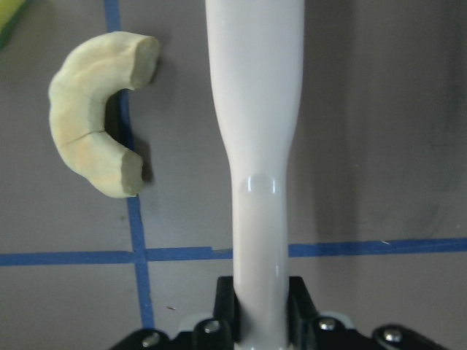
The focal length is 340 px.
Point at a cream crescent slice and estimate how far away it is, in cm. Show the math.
Pixel: (115, 61)
Opposite edges: (90, 181), (108, 32)
Span in the image = sqrt((108 - 90)**2 + (181 - 32)**2) = 150 px
True span ~ 9.3 cm
Depth = focal length * true span / span in the image = 340 * 9.3 / 150 = 21.1 cm
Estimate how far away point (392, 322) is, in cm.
24.3
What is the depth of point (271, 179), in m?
0.143
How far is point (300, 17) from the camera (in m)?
0.143
